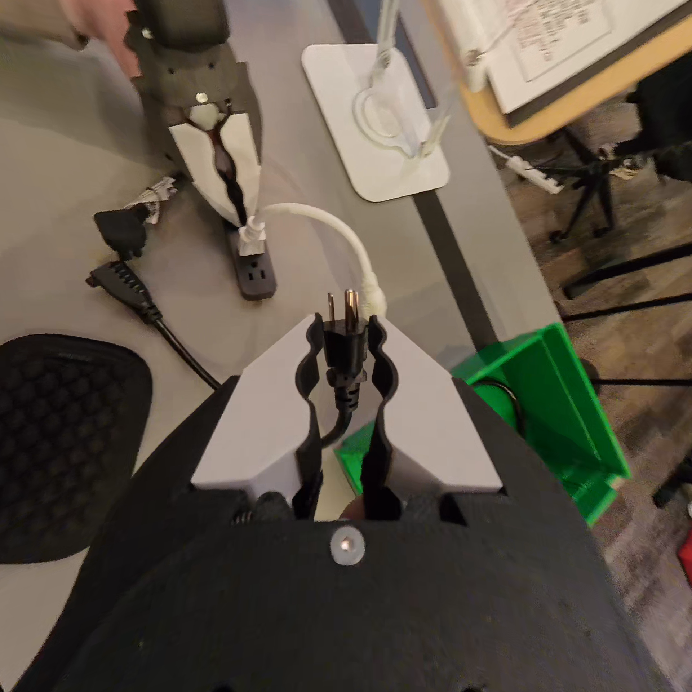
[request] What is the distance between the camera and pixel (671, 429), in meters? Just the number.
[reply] 1.768
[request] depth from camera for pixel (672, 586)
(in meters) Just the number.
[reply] 1.601
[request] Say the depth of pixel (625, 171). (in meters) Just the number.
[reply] 1.820
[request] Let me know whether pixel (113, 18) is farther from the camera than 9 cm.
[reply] yes
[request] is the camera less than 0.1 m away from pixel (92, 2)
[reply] no
